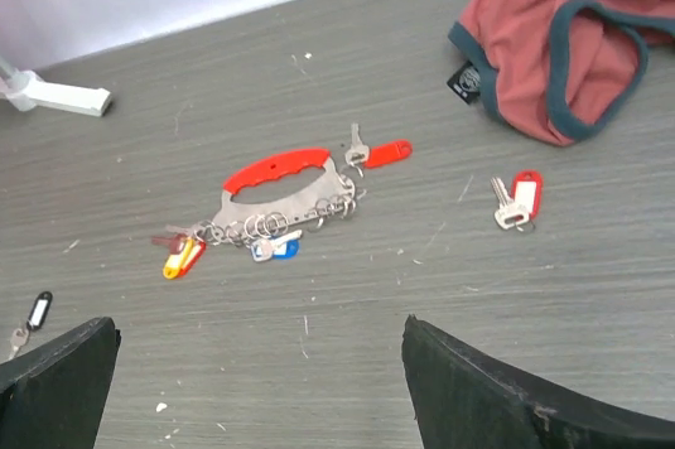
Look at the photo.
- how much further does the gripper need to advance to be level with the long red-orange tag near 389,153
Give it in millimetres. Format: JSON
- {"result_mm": 311}
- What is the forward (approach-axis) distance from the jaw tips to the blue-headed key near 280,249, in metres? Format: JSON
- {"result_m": 0.239}
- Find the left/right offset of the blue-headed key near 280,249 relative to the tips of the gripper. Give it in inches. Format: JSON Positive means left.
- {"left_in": -0.7}
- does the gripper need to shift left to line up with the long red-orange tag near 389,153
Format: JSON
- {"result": false}
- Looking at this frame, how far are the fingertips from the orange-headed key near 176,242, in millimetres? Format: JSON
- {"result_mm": 383}
